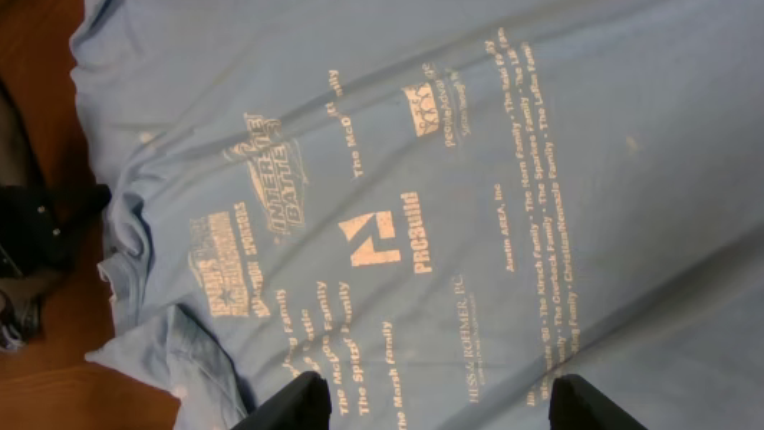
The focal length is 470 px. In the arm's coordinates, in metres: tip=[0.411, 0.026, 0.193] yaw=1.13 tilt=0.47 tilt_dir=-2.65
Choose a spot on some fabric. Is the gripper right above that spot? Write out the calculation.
Fabric: pixel (486, 183)
Where the gripper would land: (568, 238)
Gap right in the picture: about -0.053 m
Gap up in the picture: about 0.032 m
Picture right, in the arm's axes = (cos(yaw), sin(yaw)) = (cos(1.13), sin(1.13)) = (0.427, 0.904)
Picture up, in the arm's axes = (-sin(yaw), cos(yaw)) = (-0.904, 0.427)
Move = gap right * picture right + gap up * picture up = -0.053 * (0.427, 0.904) + 0.032 * (-0.904, 0.427) = (-0.052, -0.034) m
New position = tip + move = (0.411, 0.026) + (-0.052, -0.034) = (0.359, -0.008) m
Distance to move = sqrt((-0.052)^2 + (-0.034)^2) = 0.062 m
Lined up (within 0.02 m)? 0.062 >= 0.02, so no
